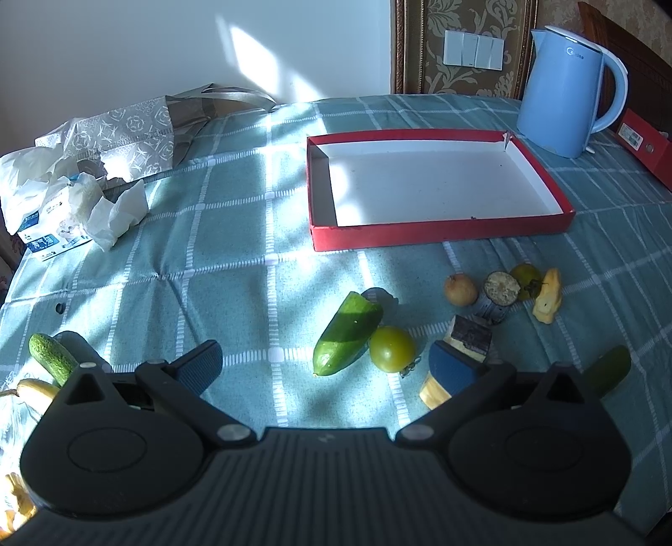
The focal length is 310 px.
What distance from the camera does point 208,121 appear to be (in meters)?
0.55

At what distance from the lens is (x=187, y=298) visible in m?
0.28

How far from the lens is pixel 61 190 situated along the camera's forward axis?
30.8 cm

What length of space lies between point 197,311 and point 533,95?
0.62 m

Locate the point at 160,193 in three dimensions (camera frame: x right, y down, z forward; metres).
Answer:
(-0.239, -0.106, 0.401)

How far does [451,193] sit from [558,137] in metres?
0.30

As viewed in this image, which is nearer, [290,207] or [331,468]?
[331,468]

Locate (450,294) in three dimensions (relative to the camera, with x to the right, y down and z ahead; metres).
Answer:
(0.107, 0.024, 0.253)

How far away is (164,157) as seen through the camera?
40.6 cm

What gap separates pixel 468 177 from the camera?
37.2 centimetres

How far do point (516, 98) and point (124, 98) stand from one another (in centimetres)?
103.9

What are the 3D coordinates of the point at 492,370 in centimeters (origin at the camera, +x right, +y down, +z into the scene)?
(5.4, 3.4, 8.8)

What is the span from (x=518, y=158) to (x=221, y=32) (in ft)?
2.17

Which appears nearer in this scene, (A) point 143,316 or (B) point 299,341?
(B) point 299,341

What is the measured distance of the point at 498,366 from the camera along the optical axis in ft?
0.29

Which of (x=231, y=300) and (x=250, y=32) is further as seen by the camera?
(x=250, y=32)

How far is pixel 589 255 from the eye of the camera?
283mm

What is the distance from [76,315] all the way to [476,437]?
393mm

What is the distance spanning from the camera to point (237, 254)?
316mm

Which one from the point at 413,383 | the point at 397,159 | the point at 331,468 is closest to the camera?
the point at 331,468

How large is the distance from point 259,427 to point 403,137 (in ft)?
1.29

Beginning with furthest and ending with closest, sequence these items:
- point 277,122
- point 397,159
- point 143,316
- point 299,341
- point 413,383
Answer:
1. point 277,122
2. point 397,159
3. point 143,316
4. point 299,341
5. point 413,383

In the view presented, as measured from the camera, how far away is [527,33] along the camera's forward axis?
496mm
